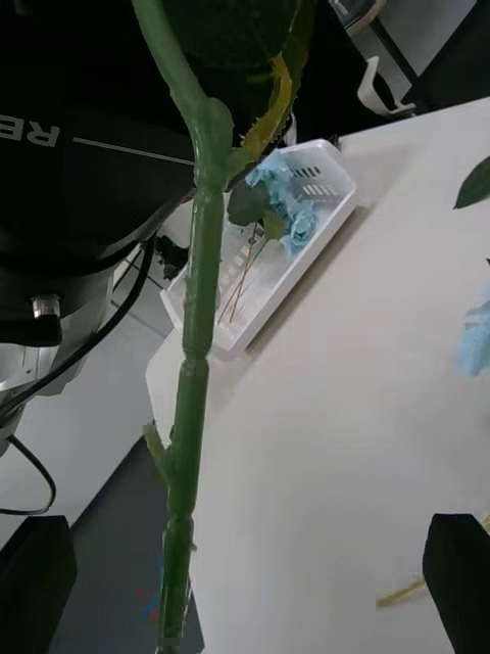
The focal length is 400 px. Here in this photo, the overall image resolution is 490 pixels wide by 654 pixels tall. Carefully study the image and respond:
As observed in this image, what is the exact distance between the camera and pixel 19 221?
0.117 m

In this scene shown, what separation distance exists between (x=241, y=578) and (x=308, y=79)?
1.190 meters

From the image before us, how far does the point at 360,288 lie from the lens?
1.727ft

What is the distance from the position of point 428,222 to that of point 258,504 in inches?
15.56

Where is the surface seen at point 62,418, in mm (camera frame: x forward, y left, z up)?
(2456, 1088, -554)

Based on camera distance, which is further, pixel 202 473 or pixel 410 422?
pixel 202 473

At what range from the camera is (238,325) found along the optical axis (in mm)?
730

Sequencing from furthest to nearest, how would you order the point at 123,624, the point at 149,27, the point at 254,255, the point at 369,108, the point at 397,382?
1. the point at 123,624
2. the point at 369,108
3. the point at 254,255
4. the point at 397,382
5. the point at 149,27

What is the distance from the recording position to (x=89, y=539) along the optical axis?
2473 mm

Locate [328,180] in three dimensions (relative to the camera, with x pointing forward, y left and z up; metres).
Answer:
(0.670, -0.148, 0.248)

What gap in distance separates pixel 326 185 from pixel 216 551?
1.904ft

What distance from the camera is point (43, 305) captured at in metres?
0.160

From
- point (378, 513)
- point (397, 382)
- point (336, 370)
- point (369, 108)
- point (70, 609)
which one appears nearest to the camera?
point (378, 513)

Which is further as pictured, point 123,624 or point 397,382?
point 123,624

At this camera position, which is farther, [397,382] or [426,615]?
[397,382]

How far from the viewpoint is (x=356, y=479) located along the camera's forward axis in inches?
14.50

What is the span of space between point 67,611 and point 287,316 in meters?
2.432

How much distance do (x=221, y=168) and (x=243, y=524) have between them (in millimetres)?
452

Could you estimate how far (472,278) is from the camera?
1.298 feet

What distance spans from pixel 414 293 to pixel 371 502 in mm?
229

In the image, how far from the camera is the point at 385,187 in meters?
0.623

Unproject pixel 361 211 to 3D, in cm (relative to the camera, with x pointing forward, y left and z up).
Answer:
(63.9, -19.5, 18.7)

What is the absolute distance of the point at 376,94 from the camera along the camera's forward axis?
3.687ft
